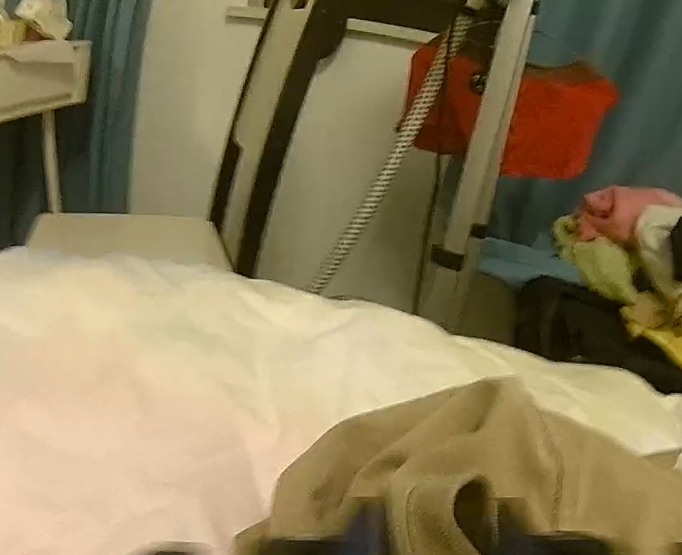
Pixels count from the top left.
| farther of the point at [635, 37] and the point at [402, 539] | the point at [635, 37] |
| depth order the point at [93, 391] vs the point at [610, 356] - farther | the point at [610, 356] |
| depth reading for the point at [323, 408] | 11 inches |
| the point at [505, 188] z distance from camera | 48 inches |
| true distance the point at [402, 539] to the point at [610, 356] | 32 inches |
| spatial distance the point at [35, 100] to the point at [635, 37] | 54 inches |
